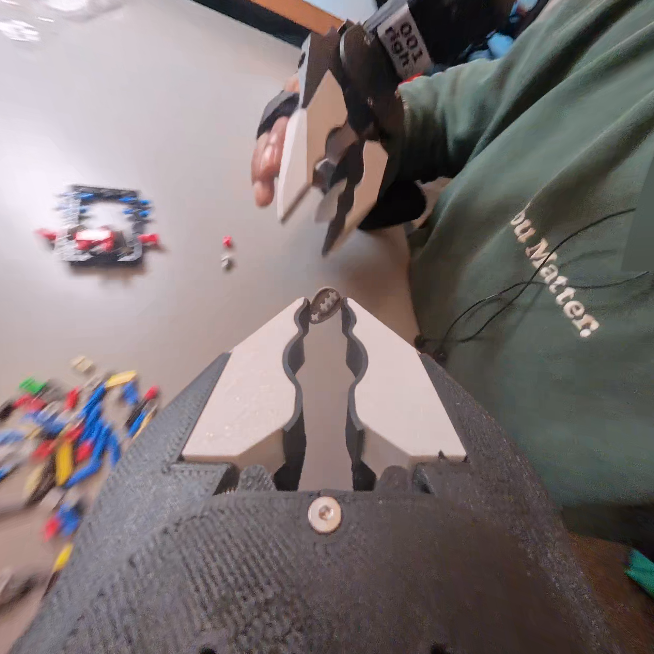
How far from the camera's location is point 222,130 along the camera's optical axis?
371 millimetres

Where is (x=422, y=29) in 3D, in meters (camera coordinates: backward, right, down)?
(-0.179, 0.062, -0.194)

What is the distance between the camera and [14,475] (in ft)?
0.564

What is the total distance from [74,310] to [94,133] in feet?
0.715

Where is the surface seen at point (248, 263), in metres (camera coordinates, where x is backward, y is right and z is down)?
(-0.298, -0.085, -0.069)

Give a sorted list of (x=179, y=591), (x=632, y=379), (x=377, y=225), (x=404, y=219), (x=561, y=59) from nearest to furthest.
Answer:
(x=179, y=591)
(x=632, y=379)
(x=561, y=59)
(x=377, y=225)
(x=404, y=219)

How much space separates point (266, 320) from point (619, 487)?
29.5cm

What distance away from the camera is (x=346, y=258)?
1.156 ft

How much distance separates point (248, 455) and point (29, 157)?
38.2cm

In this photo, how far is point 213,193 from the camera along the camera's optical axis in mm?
320

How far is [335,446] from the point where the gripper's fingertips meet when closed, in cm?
15.6

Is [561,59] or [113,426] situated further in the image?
[561,59]

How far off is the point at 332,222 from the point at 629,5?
0.298 meters

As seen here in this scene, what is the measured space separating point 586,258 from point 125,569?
0.950ft

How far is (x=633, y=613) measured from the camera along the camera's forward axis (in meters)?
1.120

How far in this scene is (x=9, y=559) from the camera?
0.157 meters

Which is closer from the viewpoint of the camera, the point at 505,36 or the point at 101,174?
the point at 101,174

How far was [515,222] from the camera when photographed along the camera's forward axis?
9.73 inches

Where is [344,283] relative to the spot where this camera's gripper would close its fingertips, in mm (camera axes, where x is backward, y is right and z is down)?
(-181, 21, -38)

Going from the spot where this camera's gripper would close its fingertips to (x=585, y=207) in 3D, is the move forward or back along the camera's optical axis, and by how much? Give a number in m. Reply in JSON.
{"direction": "forward", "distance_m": 0.056}

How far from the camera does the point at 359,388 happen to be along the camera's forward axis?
82mm

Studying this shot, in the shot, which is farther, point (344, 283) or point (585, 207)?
point (344, 283)

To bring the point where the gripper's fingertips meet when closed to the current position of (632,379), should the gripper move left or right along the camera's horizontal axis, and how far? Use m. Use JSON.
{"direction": "right", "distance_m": 0.196}

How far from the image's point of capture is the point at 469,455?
6.4cm

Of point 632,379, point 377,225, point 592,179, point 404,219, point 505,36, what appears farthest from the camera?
point 505,36

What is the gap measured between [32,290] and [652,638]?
2198mm

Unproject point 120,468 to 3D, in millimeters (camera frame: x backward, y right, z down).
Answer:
(-61, -46, 31)
